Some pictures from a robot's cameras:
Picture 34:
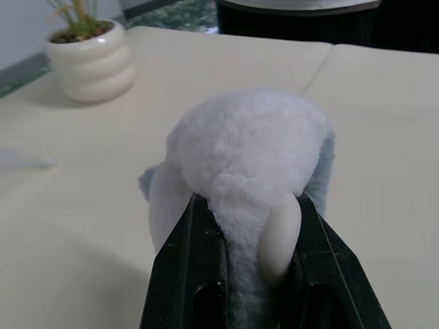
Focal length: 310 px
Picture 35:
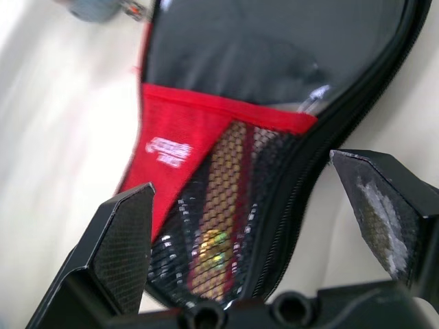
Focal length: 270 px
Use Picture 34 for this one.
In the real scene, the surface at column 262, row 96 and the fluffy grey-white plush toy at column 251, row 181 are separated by 0.027 m, point to point.
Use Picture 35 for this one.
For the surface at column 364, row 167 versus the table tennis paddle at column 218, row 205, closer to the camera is the surface at column 364, row 167.
